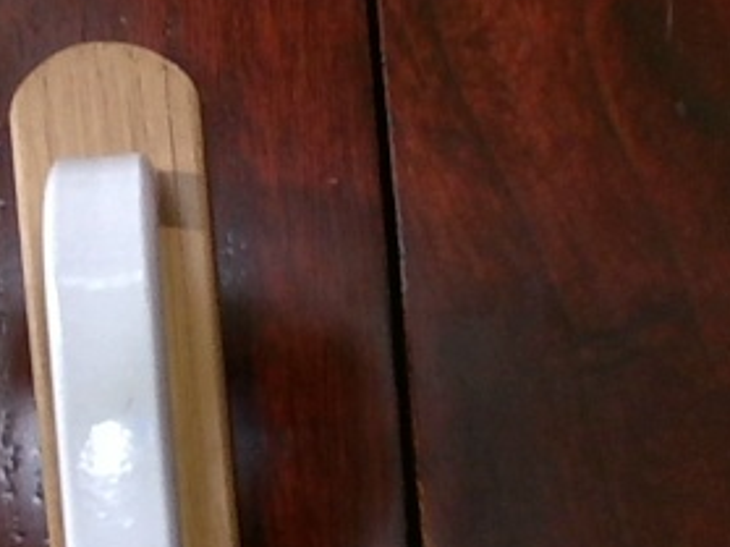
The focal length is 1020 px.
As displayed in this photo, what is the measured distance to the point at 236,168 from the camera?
159 millimetres

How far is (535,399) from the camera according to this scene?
16.2 centimetres

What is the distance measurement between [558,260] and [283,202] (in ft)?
0.141

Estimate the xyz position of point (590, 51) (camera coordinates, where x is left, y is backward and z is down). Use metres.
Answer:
(-0.033, -0.166, -0.033)

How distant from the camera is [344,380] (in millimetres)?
158

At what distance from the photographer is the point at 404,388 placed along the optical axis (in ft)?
0.524

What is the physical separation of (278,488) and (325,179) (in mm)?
48

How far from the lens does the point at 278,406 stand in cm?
15.7

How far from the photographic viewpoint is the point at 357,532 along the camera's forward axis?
15.7 cm

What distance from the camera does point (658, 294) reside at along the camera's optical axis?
6.49 inches

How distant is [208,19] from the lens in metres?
0.160

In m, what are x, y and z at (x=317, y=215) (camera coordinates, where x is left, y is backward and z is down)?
(0.008, -0.160, -0.009)

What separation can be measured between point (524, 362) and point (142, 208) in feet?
0.217

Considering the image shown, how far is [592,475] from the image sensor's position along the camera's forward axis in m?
0.162

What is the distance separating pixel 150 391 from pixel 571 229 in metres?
0.074

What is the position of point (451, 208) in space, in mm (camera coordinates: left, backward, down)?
(-13, -162, -10)
